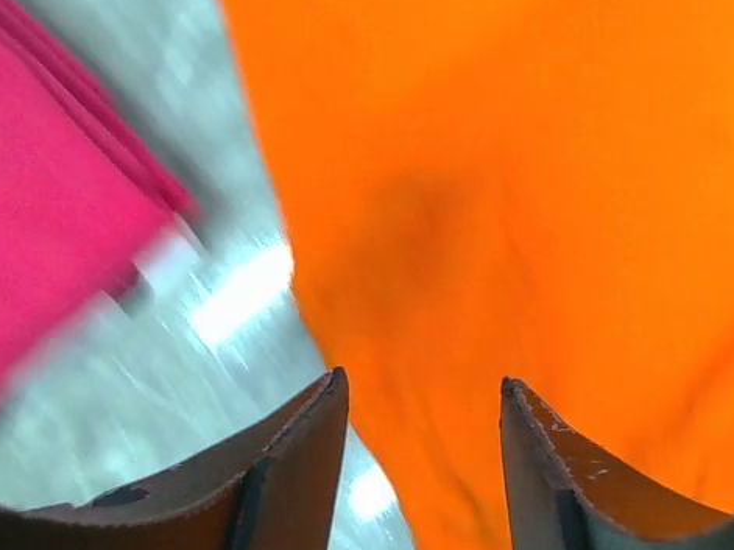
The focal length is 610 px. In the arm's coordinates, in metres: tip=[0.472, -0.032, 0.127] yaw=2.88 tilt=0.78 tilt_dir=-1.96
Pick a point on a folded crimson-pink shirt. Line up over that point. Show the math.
Folded crimson-pink shirt: pixel (28, 204)
Spot straight below the gripper: (404, 330)
Gap right in the image ≈ -0.115 m
Gap up in the image ≈ 0.047 m
Image right, in the arm's axes = (cos(yaw), sin(yaw)) = (cos(2.88), sin(2.88)) = (-0.966, 0.259)
Image up, in the arm's axes = (-sin(yaw), cos(yaw)) = (-0.259, -0.966)
Move = gap right × image right + gap up × image up = -0.115 × (-0.966, 0.259) + 0.047 × (-0.259, -0.966) = (0.099, -0.075) m
New position = tip + move = (0.472, -0.032) + (0.099, -0.075) = (0.571, -0.107) m
Length of the move = √(0.099² + (-0.075)²) = 0.124 m
Lined up before the move (within 0.02 m)? 0.124 ≥ 0.02, so no
